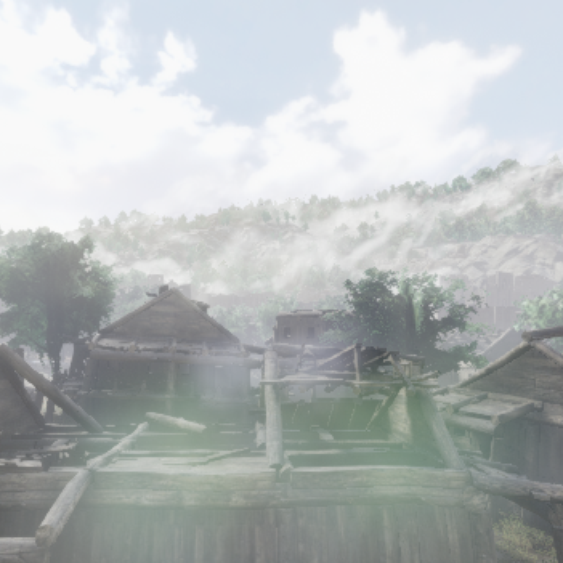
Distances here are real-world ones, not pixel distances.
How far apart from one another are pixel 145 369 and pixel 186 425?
12.6m

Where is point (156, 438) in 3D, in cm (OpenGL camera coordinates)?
(-457, -580, -1815)

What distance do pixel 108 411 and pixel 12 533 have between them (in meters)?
18.7

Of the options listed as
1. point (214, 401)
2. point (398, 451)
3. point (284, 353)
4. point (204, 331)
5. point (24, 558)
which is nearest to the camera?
point (24, 558)

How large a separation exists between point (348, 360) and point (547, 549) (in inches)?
392

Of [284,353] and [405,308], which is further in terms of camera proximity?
[405,308]

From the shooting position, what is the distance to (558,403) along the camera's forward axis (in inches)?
793

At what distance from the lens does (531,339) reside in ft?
68.2

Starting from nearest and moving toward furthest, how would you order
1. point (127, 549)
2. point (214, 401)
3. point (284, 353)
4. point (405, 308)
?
point (127, 549), point (284, 353), point (214, 401), point (405, 308)

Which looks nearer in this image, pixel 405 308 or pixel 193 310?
pixel 193 310

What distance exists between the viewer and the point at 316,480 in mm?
12130

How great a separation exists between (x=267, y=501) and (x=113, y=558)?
3818 mm

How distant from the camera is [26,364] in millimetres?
17011

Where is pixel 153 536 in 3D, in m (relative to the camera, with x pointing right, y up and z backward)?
(-3.04, -6.07, -11.62)

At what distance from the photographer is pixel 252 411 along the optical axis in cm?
1958

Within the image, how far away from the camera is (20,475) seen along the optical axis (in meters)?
11.7

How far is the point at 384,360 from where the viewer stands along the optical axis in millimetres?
15849

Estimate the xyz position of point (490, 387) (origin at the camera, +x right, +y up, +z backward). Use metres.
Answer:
(9.19, -4.81, -22.87)

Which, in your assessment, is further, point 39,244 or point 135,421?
point 39,244

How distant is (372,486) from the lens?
40.0 feet

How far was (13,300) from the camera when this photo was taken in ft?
123

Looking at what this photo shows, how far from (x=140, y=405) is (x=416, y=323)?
17595 millimetres

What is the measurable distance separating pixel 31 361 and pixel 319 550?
237ft
